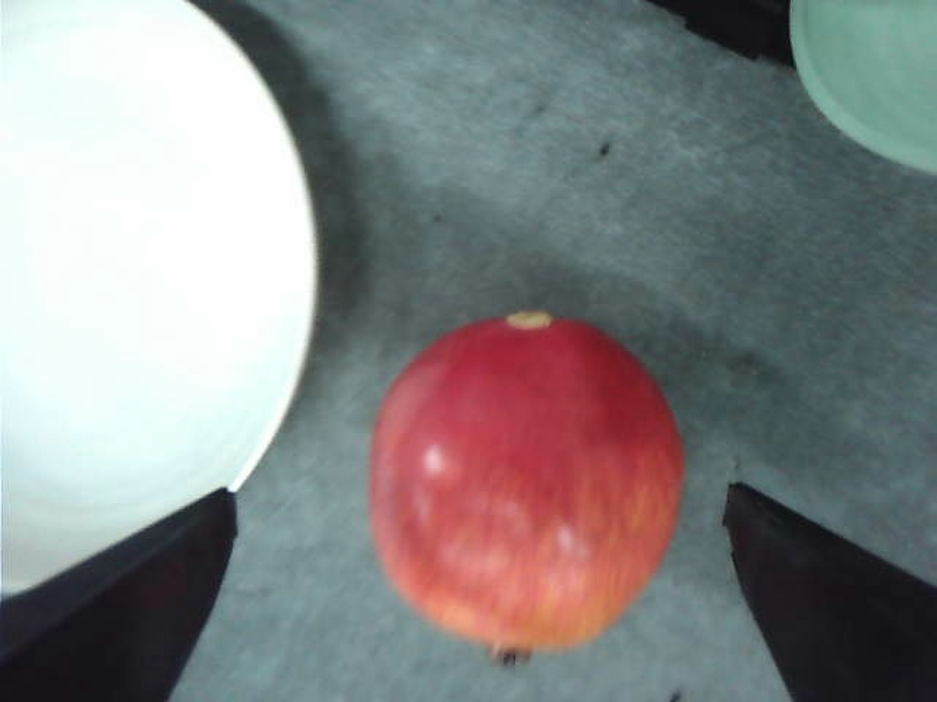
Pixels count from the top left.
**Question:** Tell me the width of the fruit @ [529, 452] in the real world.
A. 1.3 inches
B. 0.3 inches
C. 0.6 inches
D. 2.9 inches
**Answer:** D

